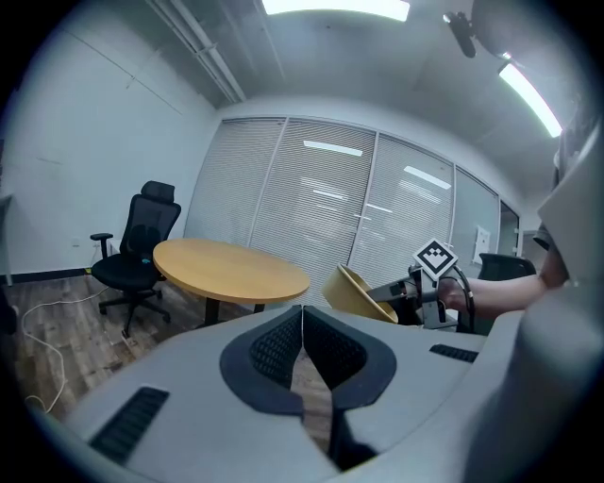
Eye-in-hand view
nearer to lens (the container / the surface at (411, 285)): the container
